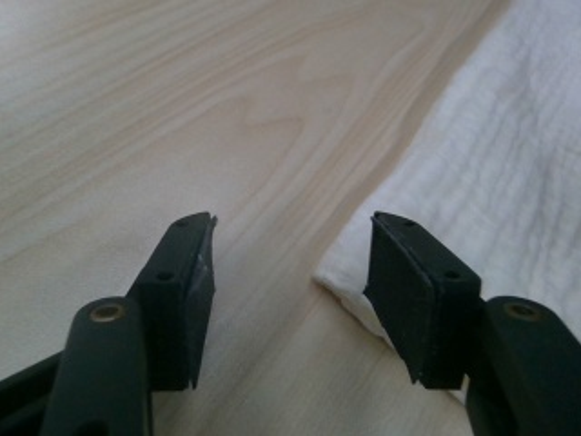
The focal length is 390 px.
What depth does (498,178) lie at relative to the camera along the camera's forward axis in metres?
0.175

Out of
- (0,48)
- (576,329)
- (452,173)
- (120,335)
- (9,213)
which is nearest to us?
(120,335)

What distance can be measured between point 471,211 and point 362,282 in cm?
6.4

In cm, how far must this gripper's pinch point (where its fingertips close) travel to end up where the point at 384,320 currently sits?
3.4

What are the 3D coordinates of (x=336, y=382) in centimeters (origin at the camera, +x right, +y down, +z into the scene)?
(1.3, 4.7, 11.3)

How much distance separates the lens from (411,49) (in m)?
0.204

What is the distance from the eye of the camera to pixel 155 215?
117 millimetres

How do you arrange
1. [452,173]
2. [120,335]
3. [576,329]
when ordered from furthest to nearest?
1. [452,173]
2. [576,329]
3. [120,335]

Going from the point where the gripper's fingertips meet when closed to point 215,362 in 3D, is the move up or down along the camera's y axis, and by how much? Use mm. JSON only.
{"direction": "down", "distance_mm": 32}

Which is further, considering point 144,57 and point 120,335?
point 144,57

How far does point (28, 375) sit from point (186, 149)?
0.087 m

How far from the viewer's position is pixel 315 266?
12.8 cm

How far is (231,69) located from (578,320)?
0.527ft

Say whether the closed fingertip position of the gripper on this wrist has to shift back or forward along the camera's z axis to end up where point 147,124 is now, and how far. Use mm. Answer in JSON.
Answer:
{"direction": "forward", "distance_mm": 18}

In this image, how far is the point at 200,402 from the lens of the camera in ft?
0.322

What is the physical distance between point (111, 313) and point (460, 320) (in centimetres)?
6.1

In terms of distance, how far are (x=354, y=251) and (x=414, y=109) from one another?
83mm

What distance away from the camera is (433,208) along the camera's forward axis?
0.156m

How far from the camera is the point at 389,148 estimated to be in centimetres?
16.4

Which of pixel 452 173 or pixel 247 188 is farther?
pixel 452 173

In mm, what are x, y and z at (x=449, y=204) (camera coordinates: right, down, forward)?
(61, -5, 160)

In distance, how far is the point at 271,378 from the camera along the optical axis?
107 mm

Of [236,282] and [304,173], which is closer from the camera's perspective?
[236,282]

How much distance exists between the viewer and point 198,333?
0.254 feet

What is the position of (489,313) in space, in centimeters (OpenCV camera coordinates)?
(3.3, 1.6, 6.9)

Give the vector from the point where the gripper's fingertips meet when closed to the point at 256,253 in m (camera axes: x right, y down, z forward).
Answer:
(-0.010, 0.005, 0.010)

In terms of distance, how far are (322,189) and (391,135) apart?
0.047 metres
